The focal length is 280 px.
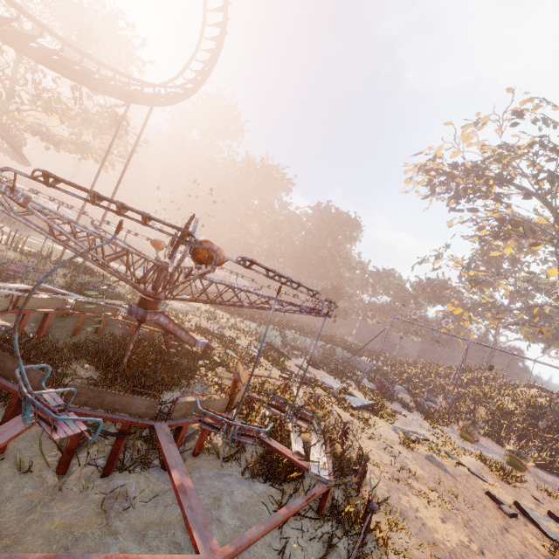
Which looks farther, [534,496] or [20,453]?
[534,496]

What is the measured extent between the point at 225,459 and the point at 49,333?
8.37 meters

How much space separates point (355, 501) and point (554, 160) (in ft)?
87.4

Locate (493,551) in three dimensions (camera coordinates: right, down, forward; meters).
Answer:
(4.96, 6.32, 6.49)

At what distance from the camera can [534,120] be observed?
1880 centimetres

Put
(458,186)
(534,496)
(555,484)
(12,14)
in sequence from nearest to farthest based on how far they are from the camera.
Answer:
(534,496), (555,484), (12,14), (458,186)

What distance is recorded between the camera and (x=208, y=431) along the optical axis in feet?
20.3

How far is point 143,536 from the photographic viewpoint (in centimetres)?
408

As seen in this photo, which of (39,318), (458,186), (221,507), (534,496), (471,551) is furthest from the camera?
(458,186)

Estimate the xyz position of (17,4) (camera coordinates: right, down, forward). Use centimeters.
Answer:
(-914, -960, 977)

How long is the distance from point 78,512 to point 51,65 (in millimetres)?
16527

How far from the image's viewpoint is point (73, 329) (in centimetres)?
1016

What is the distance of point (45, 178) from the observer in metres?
3.18

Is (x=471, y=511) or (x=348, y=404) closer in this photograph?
(x=471, y=511)

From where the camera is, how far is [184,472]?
4.26m

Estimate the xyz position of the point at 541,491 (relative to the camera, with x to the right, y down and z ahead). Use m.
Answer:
(12.34, 9.99, 13.18)

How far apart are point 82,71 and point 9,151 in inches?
1081

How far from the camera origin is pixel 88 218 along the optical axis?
4278 cm

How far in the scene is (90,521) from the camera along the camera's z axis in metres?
4.04

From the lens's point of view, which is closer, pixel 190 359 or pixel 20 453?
pixel 20 453

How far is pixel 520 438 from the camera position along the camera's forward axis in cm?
2028

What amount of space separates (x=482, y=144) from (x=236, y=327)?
27.2 meters

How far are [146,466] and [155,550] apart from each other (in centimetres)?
159
